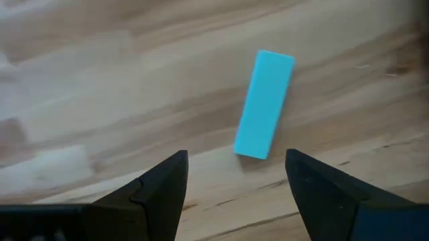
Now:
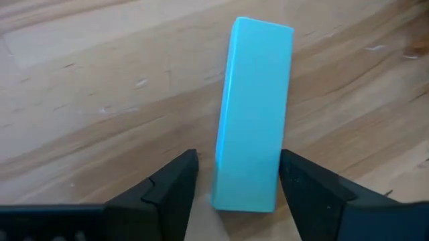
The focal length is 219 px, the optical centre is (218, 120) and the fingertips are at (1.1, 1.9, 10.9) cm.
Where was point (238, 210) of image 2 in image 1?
[246, 154]
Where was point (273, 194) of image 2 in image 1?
[267, 150]
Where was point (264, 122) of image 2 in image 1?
[268, 112]
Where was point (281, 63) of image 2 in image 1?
[284, 79]
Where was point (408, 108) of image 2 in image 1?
[382, 110]
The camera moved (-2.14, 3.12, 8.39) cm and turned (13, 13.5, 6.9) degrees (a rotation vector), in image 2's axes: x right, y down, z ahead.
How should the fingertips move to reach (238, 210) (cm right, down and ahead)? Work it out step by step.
In image 1: (246, 154)
Lens distortion: small
Corrected for the turn = (246, 154) rotated by (-13, -13.5, -6.9) degrees = (201, 207)
Disparity in x = 201 - 238 = -37 px
Pixels from centre = 201 - 218 = -17 px
Depth = (focal length × move right - pixels from centre × move ahead) / disparity = (219 × (-2.14) - (-17) × 8.39) / (-37) = (-468.66 - (-142.63)) / (-37) = -326.03 / (-37) = 8.8 cm
Right of the camera = (x - centre x) × depth / focal length = (238 - 218) × 8.8 / 219 = 0.8 cm
Down from the camera = (y - centre y) × depth / focal length = (210 - 120) × 8.8 / 219 = 3.6 cm
From the fingertips = (right, down, depth) - fingertips = (0.8, 3.6, 8.8) - (1.1, 1.9, 10.9) = (-0.3, 1.7, -2.1) cm
Would the fingertips close on that exact spot? maybe
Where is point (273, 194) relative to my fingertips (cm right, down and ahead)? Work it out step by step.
In image 1: (267, 150)
Lens distortion: small
Corrected for the turn = (267, 150) rotated by (-13, -13.5, -6.9) degrees = (222, 198)
Disparity in x = 222 - 273 = -51 px
Pixels from centre = 222 - 218 = 4 px
Depth = (focal length × move right - pixels from centre × move ahead) / disparity = (219 × (-2.14) - 4 × 8.39) / (-51) = (-468.66 - 33.56) / (-51) = -502.22 / (-51) = 9.8 cm
Right of the camera = (x - centre x) × depth / focal length = (273 - 218) × 9.8 / 219 = 2.5 cm
Down from the camera = (y - centre y) × depth / focal length = (194 - 120) × 9.8 / 219 = 3.3 cm
From the fingertips = (right, down, depth) - fingertips = (2.5, 3.3, 9.8) - (1.1, 1.9, 10.9) = (1.4, 1.4, -1.1) cm
Would the fingertips close on that exact spot? maybe
